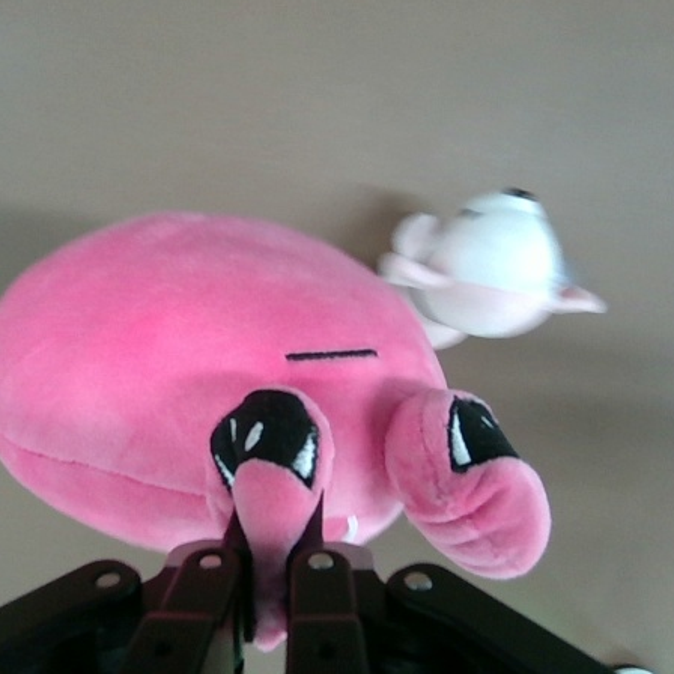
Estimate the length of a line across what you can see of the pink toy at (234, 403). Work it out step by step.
Actual size ≈ 18.6 cm
Edges: (31, 266), (490, 576)
Apparent size = sqrt((490 - 31)^2 + (576 - 266)^2) = 554 px
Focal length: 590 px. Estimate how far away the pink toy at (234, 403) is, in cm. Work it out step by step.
Distance from the camera = focal length * actual size / apparent size = 590 * 18.6 / 554 = 19.8 cm
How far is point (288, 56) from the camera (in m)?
0.489
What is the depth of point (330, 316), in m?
0.203
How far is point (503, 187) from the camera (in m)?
0.561
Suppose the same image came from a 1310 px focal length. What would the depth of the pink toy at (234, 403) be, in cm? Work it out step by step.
Distance from the camera = focal length * actual size / apparent size = 1310 * 18.6 / 554 = 44.0 cm
